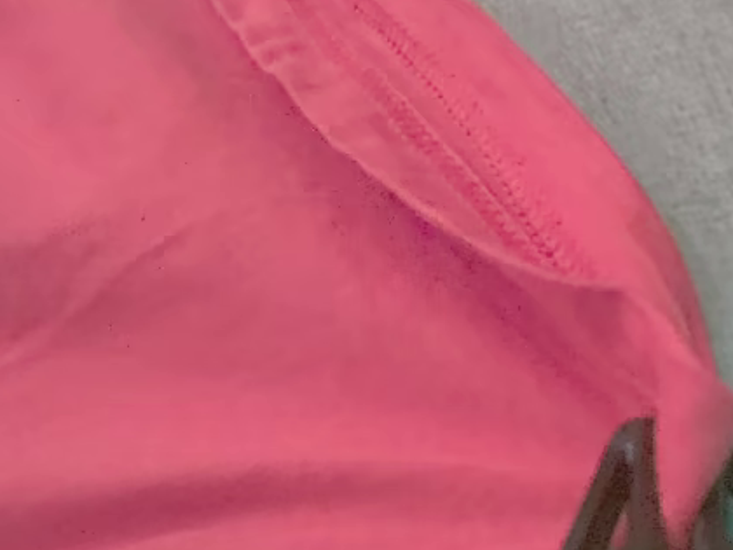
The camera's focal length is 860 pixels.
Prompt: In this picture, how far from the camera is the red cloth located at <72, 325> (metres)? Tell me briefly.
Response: In camera coordinates, the red cloth located at <72, 325> has a depth of 0.143 m.

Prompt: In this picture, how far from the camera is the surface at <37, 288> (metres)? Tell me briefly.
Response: In camera coordinates, the surface at <37, 288> has a depth of 0.147 m.

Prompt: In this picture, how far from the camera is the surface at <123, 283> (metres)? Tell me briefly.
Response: In camera coordinates, the surface at <123, 283> has a depth of 0.142 m.

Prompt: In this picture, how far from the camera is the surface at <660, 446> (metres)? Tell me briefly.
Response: In camera coordinates, the surface at <660, 446> has a depth of 0.086 m.

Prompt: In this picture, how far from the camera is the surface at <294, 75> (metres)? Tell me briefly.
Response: In camera coordinates, the surface at <294, 75> has a depth of 0.153 m.

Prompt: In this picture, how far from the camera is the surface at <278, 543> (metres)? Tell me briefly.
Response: In camera coordinates, the surface at <278, 543> has a depth of 0.108 m.

